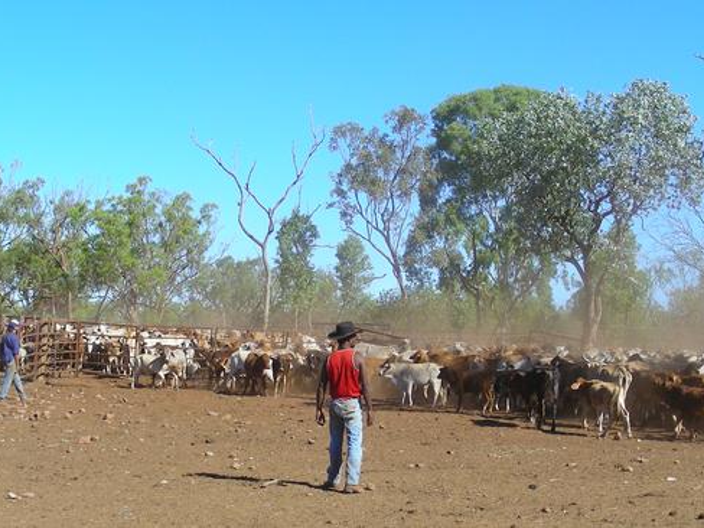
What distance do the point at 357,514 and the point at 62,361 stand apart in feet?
64.0

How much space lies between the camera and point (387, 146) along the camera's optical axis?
177 ft

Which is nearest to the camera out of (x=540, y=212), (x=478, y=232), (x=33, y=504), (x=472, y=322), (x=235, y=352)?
(x=33, y=504)

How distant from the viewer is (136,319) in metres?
53.9

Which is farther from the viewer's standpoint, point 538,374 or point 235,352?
point 235,352

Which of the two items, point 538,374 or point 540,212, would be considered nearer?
point 538,374

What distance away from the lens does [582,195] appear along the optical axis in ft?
113

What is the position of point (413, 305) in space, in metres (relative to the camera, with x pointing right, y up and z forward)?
(4.11, -2.76, 61.39)

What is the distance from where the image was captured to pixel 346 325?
1039 centimetres

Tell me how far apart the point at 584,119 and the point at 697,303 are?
3234 cm

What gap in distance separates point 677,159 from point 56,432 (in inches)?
980

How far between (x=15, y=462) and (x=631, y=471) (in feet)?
26.4

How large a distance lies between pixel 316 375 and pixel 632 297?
3904 centimetres

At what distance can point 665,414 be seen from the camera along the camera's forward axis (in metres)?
17.7

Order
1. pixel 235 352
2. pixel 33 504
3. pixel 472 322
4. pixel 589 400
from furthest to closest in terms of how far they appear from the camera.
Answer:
pixel 472 322
pixel 235 352
pixel 589 400
pixel 33 504

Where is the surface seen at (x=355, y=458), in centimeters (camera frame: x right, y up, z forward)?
(4, -212, 997)

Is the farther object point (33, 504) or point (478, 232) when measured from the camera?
point (478, 232)

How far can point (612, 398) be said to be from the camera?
16.4m

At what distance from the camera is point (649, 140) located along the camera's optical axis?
32.6 meters

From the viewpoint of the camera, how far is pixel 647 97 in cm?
3239

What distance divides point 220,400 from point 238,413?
298cm

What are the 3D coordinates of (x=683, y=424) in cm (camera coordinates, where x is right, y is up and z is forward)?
(609, -296, 1699)

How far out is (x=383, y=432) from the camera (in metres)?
16.1
